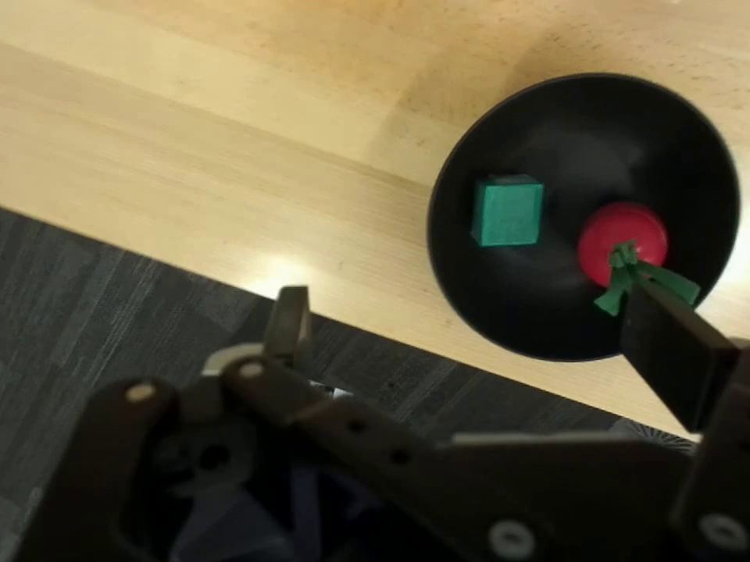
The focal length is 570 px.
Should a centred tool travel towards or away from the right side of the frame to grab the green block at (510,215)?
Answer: Towards.
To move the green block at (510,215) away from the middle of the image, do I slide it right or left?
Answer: Right.
